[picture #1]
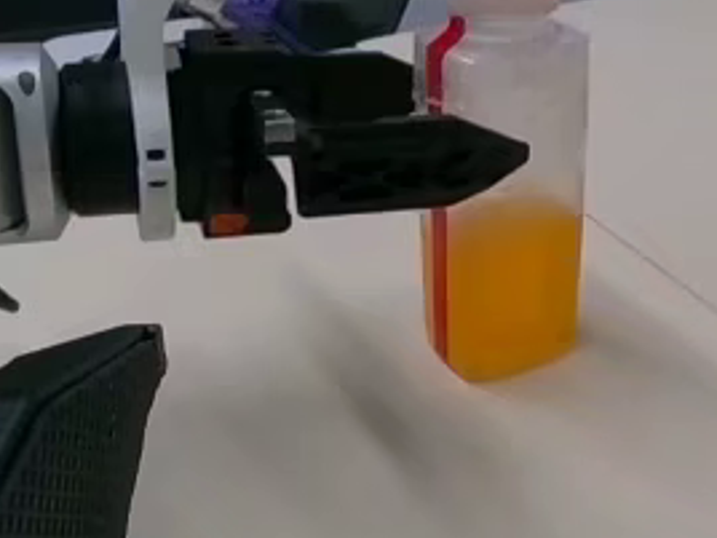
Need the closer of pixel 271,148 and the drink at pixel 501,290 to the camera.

Pixel 271,148, it seems.

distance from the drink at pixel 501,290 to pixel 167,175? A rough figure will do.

~13 cm

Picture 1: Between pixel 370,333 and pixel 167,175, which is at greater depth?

Pixel 370,333 sits farther back.

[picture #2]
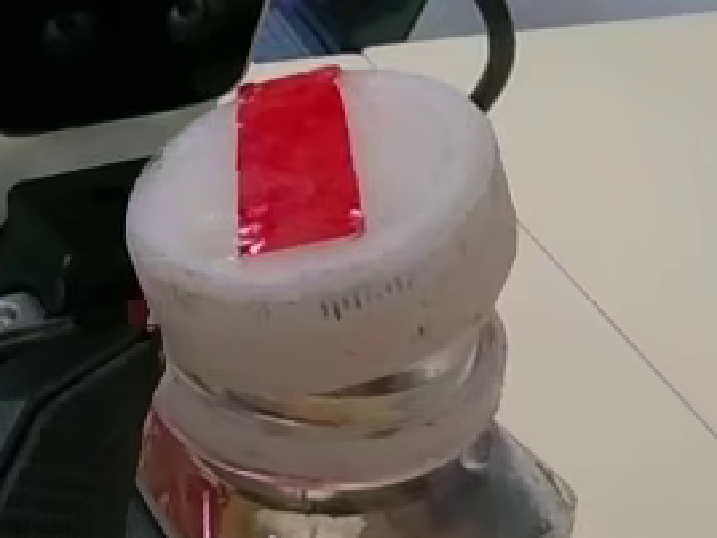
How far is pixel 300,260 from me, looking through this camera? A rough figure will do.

Roughly 10 cm from the viewpoint.

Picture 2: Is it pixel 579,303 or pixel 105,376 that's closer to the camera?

That's pixel 105,376.

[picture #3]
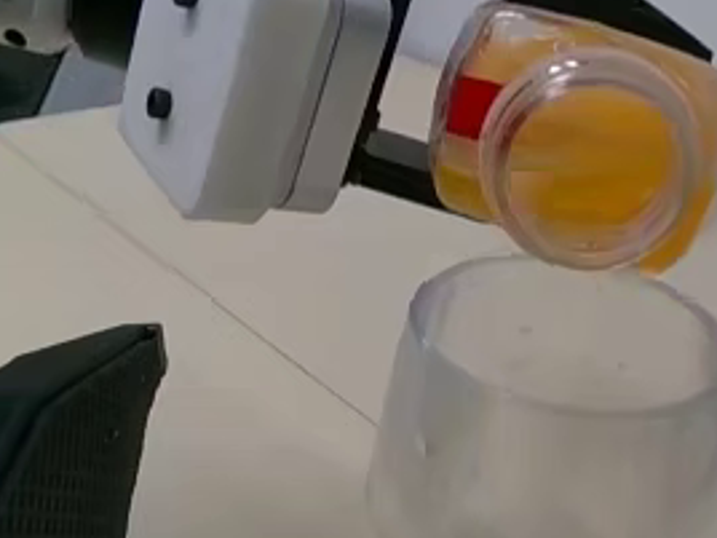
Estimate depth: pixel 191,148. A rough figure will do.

About 17 cm.

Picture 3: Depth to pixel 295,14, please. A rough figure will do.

About 16 cm.

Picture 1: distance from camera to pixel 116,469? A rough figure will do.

Estimated at 9 cm.

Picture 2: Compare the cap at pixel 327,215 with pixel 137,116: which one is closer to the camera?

The cap at pixel 327,215, by the look of it.

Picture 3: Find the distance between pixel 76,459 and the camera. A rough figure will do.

Close to 8 cm.

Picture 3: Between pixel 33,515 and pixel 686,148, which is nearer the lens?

I'd say pixel 33,515.

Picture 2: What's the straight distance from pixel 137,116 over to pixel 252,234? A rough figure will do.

Straight line: 5 cm.

